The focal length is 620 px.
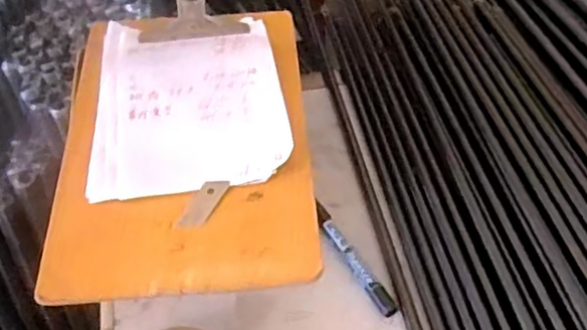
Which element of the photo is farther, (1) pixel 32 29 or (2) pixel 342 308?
(1) pixel 32 29

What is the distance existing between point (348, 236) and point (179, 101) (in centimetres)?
19.0

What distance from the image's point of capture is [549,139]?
0.587 metres

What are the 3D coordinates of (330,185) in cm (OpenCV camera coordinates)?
(3.5, 2.0, 59.5)

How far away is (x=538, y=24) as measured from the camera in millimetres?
706

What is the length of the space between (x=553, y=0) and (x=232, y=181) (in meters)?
0.489

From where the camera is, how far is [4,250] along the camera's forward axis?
68.1cm

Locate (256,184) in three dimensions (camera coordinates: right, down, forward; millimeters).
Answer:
(-27, 15, 460)

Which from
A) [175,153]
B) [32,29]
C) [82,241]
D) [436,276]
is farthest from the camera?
[32,29]

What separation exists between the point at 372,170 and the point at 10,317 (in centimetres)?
43.9

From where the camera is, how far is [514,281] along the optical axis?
509mm

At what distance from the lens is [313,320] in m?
0.507

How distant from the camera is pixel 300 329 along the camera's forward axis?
0.502 metres

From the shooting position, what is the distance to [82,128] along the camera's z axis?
19.51 inches

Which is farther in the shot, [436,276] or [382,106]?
[382,106]

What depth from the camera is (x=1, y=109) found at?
70.3cm

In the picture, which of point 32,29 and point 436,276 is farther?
point 32,29

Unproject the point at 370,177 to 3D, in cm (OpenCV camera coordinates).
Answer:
(7.5, 1.2, 59.9)

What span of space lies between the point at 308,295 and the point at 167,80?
215 millimetres

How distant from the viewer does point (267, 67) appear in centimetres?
52.7

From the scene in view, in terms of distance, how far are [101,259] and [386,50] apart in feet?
1.326

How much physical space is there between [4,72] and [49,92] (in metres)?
0.063

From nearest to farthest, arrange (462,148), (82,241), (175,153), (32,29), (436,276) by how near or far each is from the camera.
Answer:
(82,241) < (175,153) < (436,276) < (462,148) < (32,29)
